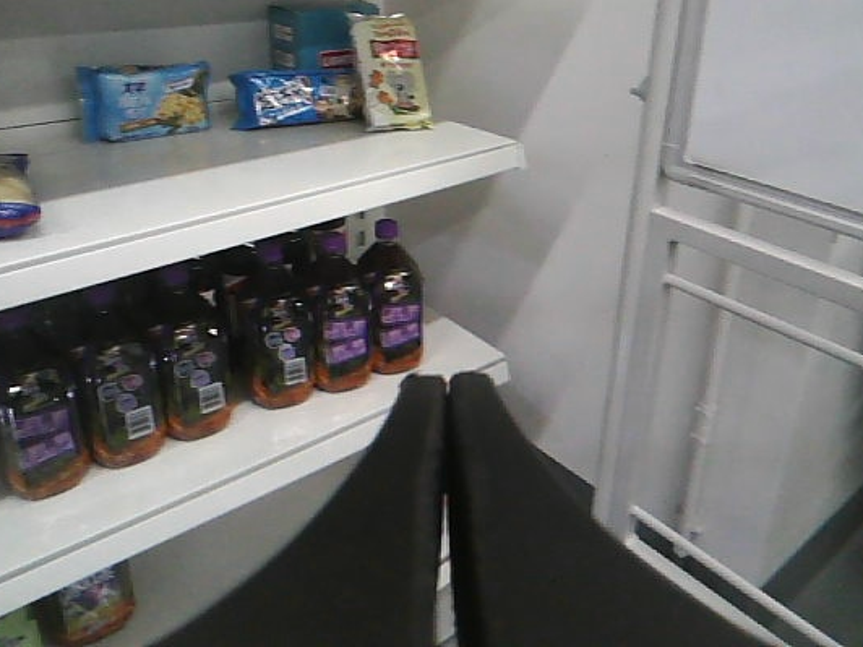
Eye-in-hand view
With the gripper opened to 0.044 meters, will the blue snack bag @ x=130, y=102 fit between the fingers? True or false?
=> False.
